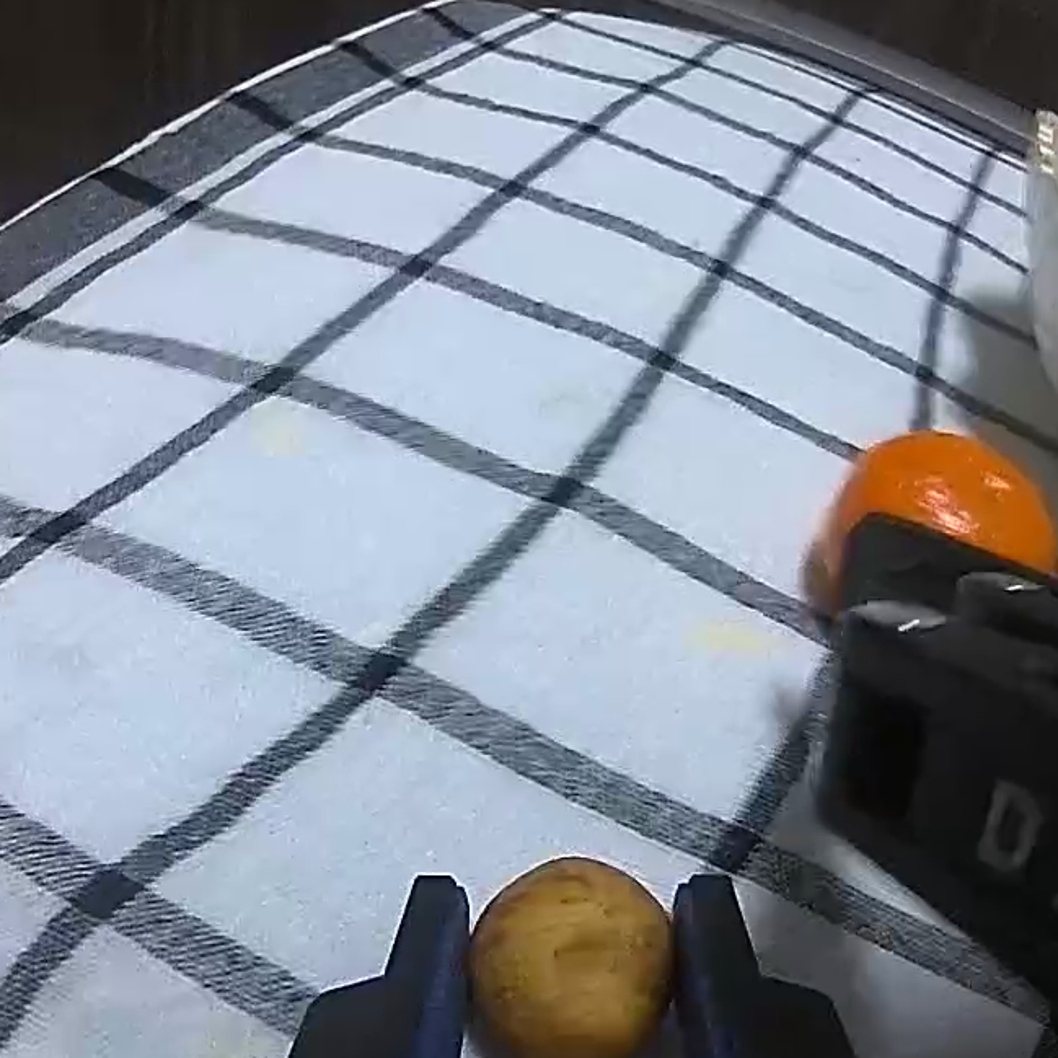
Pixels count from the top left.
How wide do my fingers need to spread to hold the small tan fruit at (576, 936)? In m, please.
It measures about 0.025 m.

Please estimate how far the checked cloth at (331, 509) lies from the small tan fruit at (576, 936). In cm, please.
About 9.4 cm.

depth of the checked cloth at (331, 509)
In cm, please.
About 17.0 cm from the camera.

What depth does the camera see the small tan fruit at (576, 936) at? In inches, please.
Roughly 4.2 in.

